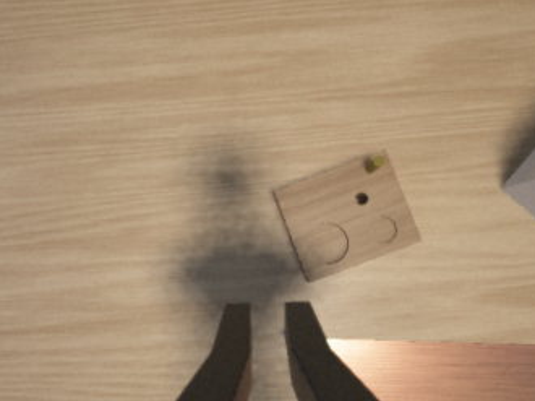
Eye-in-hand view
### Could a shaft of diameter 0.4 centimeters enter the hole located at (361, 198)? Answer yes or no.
yes

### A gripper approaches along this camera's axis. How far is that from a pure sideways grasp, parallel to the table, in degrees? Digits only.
82

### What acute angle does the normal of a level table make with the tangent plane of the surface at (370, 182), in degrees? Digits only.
90

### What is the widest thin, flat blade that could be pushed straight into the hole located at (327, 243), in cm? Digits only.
2.8

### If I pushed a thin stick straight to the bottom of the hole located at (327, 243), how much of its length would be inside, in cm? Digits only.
0.6

